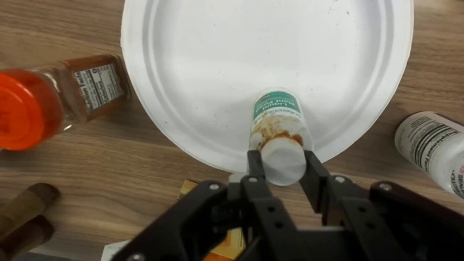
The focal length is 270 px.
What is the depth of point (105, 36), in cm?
22.8
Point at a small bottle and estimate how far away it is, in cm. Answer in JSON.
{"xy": [278, 108], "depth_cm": 18.7}
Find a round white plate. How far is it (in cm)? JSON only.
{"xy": [232, 46], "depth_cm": 22.4}
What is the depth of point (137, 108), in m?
0.250
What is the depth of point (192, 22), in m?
0.218
